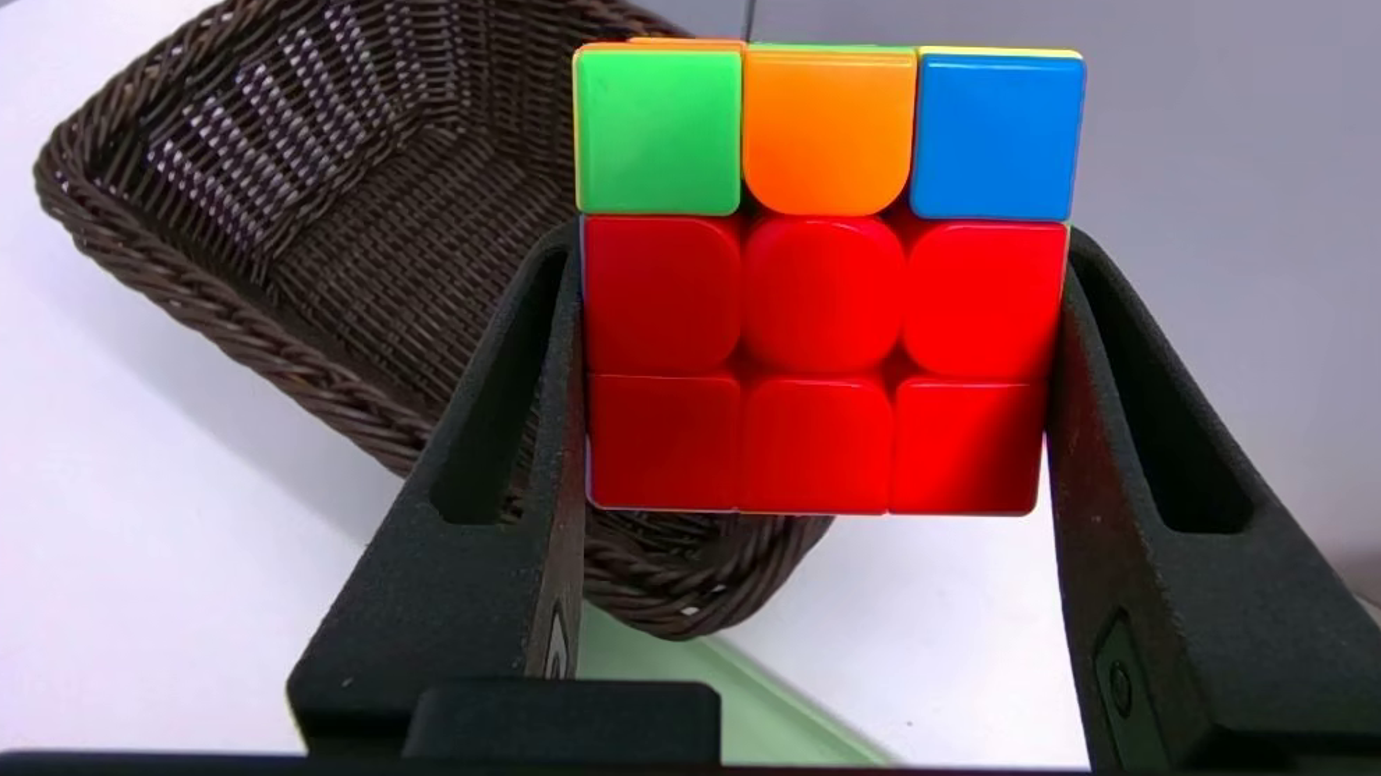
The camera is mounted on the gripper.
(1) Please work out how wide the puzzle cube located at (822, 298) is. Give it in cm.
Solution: 6.0 cm
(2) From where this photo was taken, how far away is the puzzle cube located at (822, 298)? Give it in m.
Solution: 0.115 m
